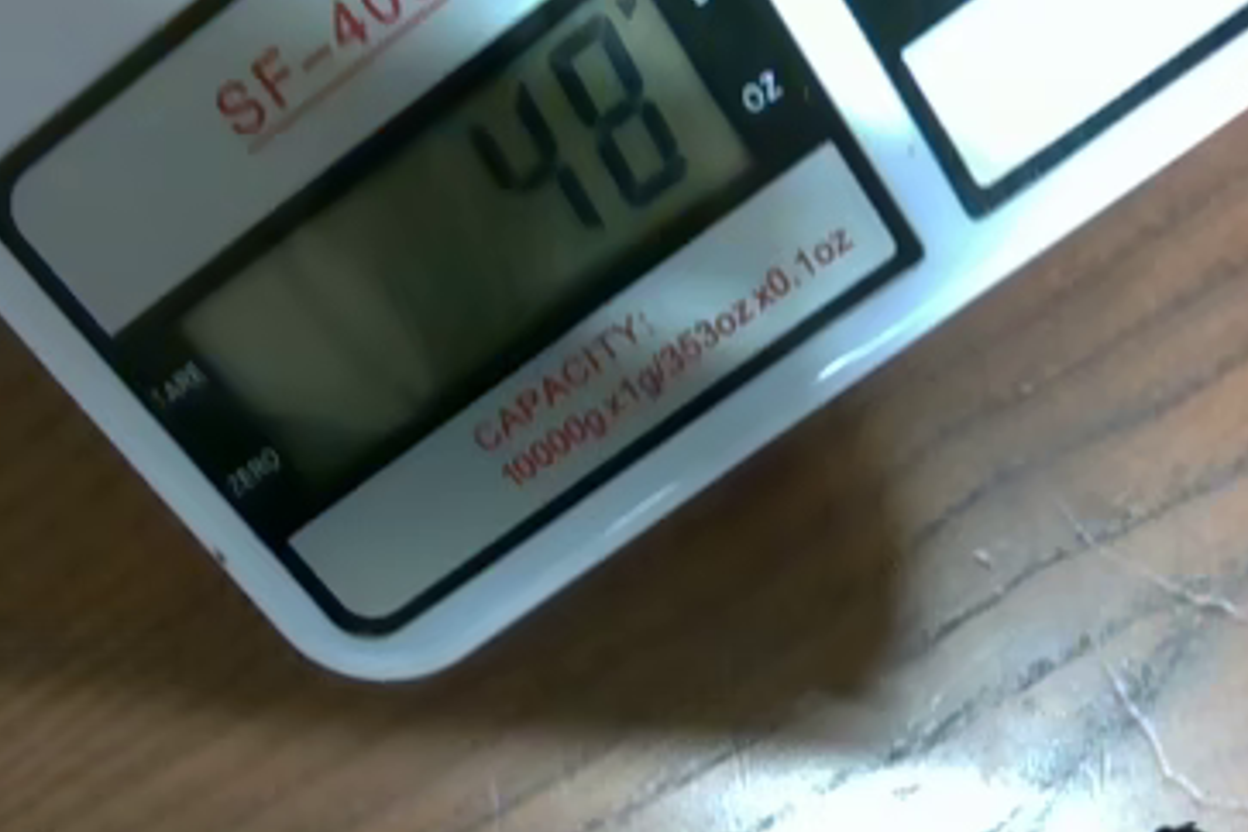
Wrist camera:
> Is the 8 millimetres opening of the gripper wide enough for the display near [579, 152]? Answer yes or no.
No
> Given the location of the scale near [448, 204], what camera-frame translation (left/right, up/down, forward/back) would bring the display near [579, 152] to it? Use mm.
left by 12, then down by 5, then forward by 0
